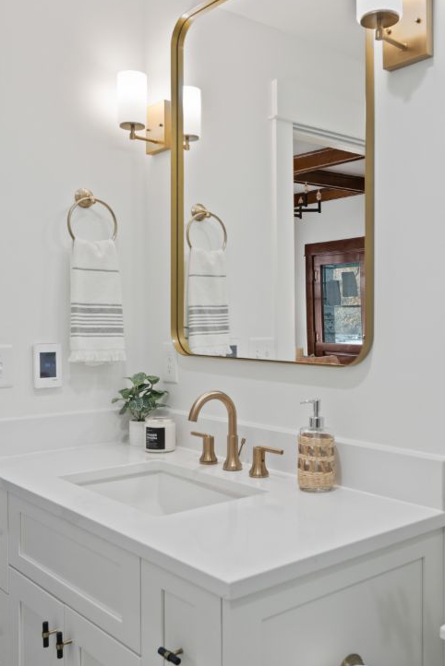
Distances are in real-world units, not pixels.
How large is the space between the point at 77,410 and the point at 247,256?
2.37 ft

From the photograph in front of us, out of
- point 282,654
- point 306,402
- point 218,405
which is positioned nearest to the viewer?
point 282,654

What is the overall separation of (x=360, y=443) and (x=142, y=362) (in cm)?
92

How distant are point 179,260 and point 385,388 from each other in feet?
2.77

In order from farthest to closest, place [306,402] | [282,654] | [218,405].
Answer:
[218,405] > [306,402] > [282,654]

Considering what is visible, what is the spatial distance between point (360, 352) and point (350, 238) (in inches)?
10.4

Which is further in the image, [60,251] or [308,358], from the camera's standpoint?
[60,251]

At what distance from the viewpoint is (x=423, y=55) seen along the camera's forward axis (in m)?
1.35

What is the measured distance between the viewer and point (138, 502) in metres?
1.79

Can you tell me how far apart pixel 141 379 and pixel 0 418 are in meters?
0.42

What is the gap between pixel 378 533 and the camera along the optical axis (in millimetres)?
1210

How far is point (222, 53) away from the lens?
1.87 metres

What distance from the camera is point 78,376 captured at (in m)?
2.06

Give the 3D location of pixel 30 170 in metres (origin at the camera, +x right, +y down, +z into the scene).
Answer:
(-0.55, -0.47, 1.95)

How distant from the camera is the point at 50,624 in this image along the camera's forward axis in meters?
1.50

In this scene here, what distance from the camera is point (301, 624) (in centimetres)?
111

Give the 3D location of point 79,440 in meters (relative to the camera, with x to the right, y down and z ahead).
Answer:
(-0.43, 0.33, 2.05)

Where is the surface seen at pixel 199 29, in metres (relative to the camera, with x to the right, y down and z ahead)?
(-0.07, -0.89, 1.96)

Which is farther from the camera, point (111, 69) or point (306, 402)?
point (111, 69)

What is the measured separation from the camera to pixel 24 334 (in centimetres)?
195

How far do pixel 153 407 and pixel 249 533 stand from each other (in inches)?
34.7

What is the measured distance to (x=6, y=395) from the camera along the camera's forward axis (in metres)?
1.92
